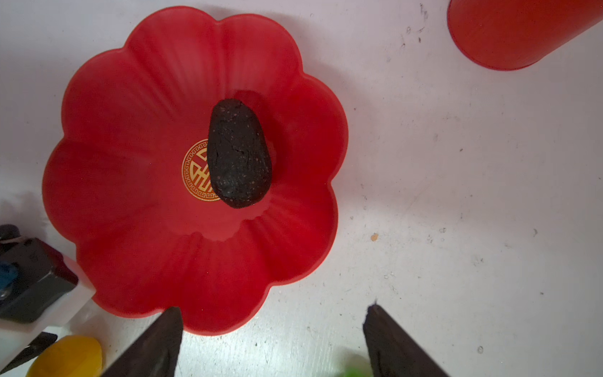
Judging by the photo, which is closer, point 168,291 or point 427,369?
point 427,369

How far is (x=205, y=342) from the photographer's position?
223 millimetres

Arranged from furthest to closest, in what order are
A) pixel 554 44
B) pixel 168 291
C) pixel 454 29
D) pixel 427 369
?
pixel 454 29, pixel 554 44, pixel 168 291, pixel 427 369

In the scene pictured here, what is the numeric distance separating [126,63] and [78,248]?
155 mm

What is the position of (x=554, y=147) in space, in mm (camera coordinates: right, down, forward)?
(237, -37, 257)

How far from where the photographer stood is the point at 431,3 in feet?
0.868

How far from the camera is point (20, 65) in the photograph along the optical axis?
0.236 m

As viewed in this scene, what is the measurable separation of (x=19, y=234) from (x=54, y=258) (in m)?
0.153

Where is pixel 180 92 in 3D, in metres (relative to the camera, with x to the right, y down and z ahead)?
(-0.125, -0.092, 0.232)

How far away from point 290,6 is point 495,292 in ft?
1.086

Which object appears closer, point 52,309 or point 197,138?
point 52,309

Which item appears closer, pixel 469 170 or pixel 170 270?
pixel 170 270

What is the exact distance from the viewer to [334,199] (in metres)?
0.191

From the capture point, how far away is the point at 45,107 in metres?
0.233

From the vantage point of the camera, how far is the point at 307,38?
255 mm

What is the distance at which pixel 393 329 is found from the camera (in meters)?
0.083

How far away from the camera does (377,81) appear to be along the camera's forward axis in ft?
0.834

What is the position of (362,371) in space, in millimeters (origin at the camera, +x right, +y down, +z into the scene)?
(54, 155, 229)

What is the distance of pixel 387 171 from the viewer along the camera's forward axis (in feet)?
0.809

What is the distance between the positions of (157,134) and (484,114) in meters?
0.328

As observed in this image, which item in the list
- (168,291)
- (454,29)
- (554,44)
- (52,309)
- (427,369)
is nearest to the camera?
(427,369)

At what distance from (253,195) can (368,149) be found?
4.97 inches

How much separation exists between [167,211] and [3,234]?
148mm
